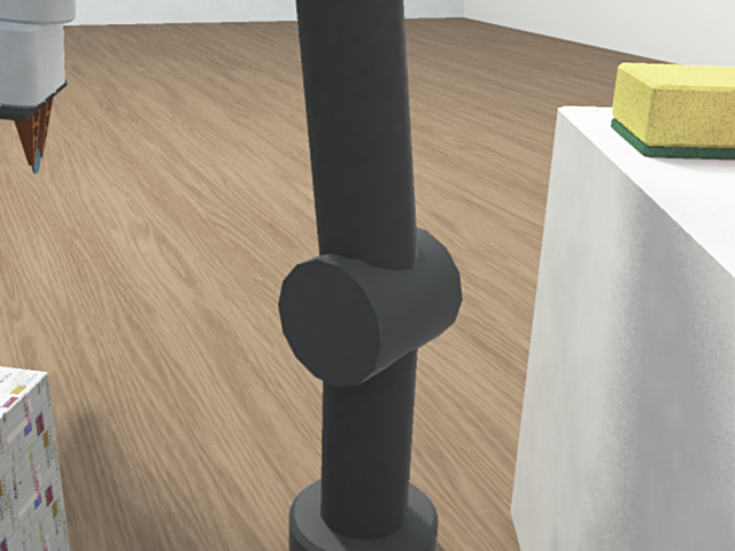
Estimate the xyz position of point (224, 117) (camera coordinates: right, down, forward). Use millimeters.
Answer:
(-312, -344, 1902)

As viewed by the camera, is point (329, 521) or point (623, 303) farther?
point (329, 521)

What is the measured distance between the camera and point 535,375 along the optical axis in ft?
1.966

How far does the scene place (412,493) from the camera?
2.084ft

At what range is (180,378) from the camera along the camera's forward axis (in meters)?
0.848

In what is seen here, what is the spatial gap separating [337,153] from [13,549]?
0.290m

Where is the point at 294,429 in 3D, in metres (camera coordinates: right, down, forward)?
(-0.064, 0.136, 0.770)

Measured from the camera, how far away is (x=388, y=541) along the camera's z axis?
1.921 feet

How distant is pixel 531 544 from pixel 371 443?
14.2 centimetres

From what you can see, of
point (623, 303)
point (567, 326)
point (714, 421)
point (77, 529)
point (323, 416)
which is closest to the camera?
point (714, 421)

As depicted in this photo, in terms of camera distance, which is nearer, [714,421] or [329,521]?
[714,421]

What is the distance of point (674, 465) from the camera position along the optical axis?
1.143ft

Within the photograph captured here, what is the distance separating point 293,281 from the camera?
0.528 m

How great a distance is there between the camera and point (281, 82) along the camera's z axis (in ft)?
7.597

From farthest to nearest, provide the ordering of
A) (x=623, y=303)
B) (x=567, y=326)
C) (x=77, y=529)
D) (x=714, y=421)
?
(x=77, y=529), (x=567, y=326), (x=623, y=303), (x=714, y=421)

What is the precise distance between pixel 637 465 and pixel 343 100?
0.803 ft

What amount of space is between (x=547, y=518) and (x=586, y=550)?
0.291 feet

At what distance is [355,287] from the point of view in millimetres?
497

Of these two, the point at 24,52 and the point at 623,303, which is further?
the point at 24,52

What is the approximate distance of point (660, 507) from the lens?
36.2 centimetres

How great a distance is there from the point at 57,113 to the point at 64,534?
1.508 meters

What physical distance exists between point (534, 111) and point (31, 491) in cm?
174.7

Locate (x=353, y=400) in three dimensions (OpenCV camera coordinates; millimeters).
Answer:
(-9, 78, 546)
